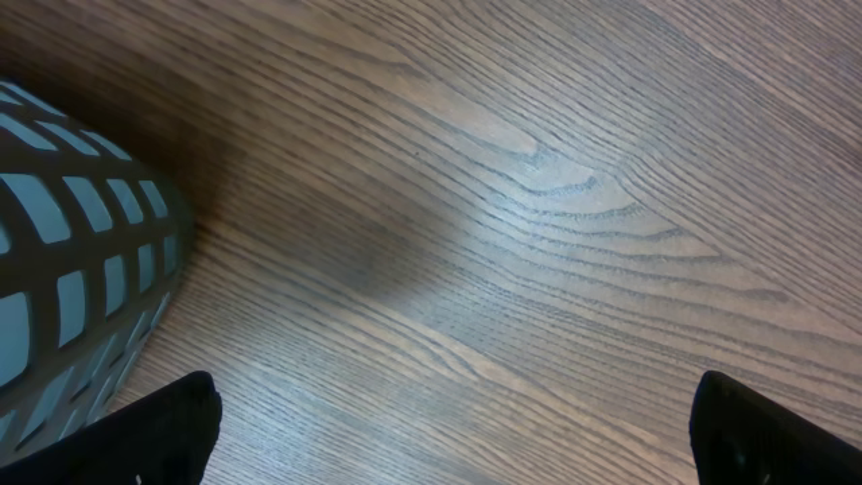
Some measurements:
Estimate the straight-line distance from the gripper tips to the grey basket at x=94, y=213. [cm] Round it. Answer: Approx. 12cm
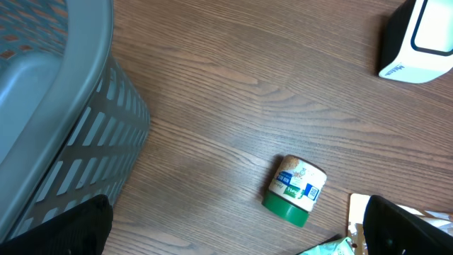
Estimate the straight-line distance from the gripper tips to the grey basket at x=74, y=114. [cm] Round it. Answer: Approx. 8cm
